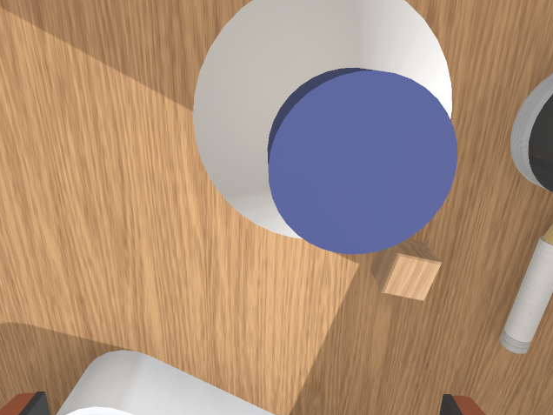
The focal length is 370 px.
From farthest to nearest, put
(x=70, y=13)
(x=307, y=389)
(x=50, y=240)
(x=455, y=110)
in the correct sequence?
(x=307, y=389), (x=50, y=240), (x=455, y=110), (x=70, y=13)

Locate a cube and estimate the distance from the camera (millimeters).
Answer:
(406, 269), 201 millimeters

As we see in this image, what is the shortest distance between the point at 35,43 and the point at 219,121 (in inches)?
5.78

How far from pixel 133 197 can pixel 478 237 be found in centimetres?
20.3

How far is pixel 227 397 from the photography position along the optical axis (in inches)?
10.30

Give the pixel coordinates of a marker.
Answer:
(531,297)

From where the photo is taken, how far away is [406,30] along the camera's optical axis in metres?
0.083

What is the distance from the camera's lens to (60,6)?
0.171 meters

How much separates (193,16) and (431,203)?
0.517ft

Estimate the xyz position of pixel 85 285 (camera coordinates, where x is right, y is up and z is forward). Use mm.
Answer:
(-117, -48, 228)

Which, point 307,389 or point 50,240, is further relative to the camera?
point 307,389

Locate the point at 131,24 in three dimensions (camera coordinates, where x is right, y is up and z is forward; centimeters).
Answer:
(-6.8, 8.6, 17.5)

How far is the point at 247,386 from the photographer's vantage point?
0.264 m

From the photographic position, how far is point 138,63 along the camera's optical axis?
7.15 inches

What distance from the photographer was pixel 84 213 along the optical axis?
21.0 centimetres

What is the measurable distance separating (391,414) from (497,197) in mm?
178

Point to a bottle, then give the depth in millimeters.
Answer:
(336,129), 56 millimeters

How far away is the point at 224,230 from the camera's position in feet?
0.712

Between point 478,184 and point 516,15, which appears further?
point 478,184

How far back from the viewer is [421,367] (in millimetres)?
262
